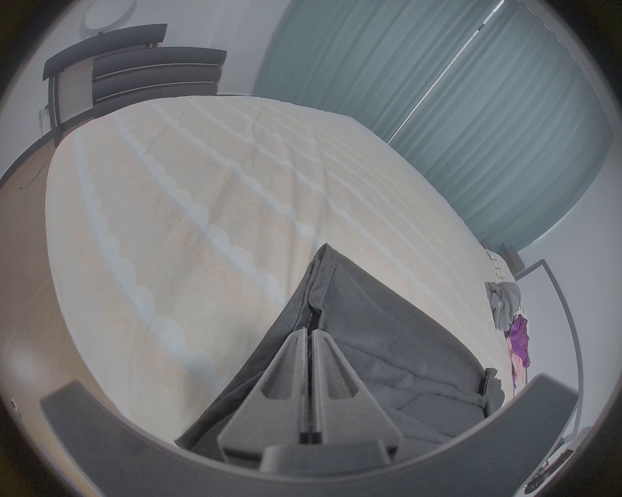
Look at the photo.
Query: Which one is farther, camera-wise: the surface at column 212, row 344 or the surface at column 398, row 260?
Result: The surface at column 398, row 260.
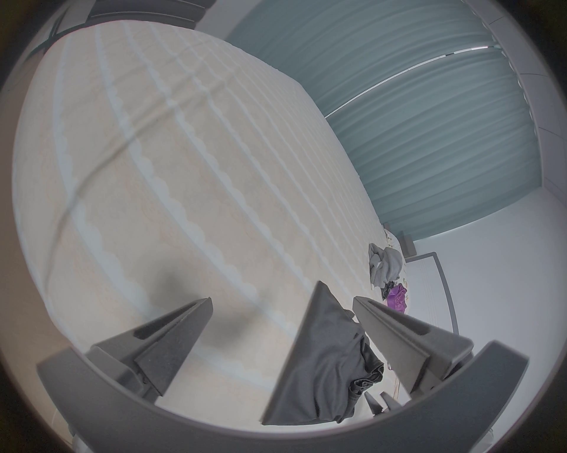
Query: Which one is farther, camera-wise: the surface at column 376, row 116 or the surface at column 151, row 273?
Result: The surface at column 376, row 116.
